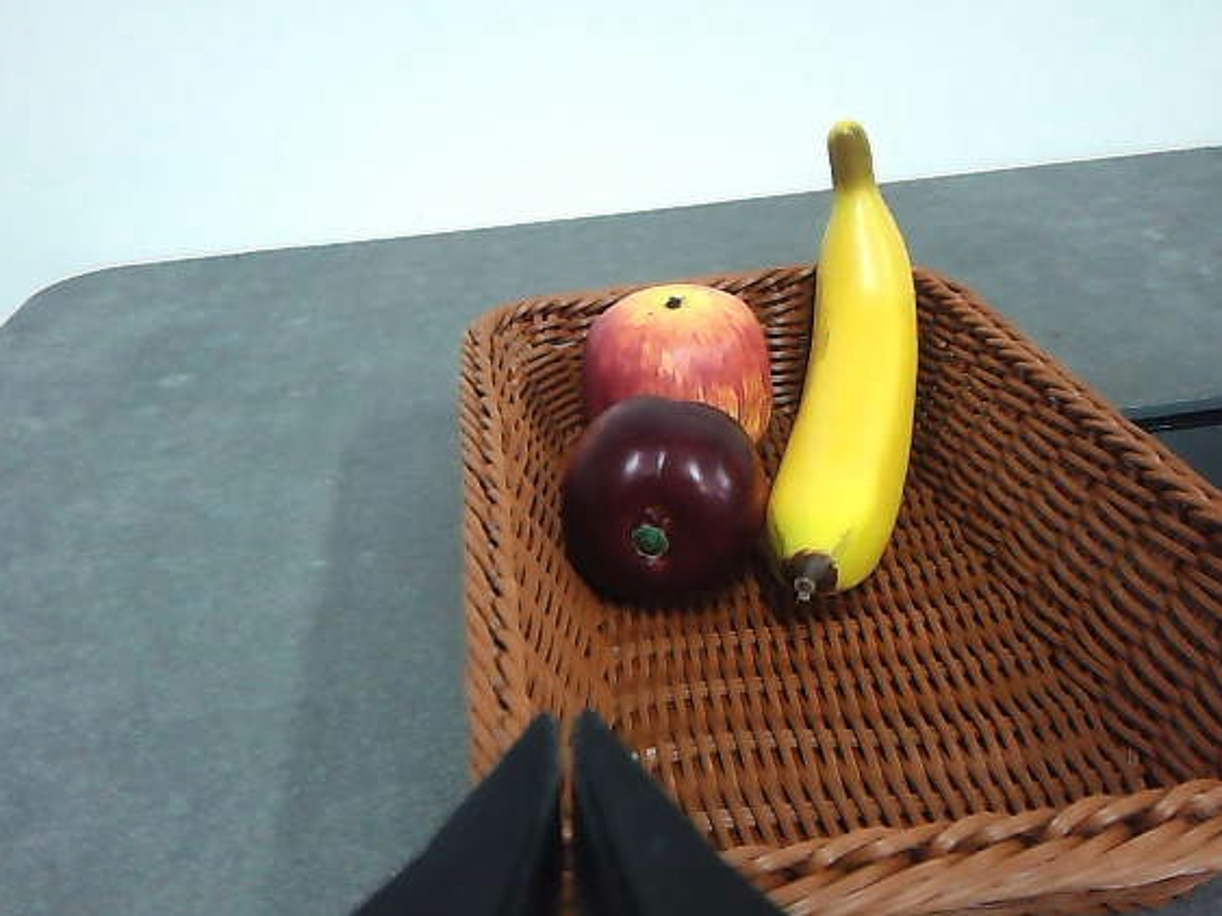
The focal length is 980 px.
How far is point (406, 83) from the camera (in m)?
0.64
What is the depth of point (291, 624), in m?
0.34
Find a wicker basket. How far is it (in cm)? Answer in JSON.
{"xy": [982, 736], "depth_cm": 26.5}
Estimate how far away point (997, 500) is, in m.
0.33
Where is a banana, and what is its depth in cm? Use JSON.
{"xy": [838, 487], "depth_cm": 29.6}
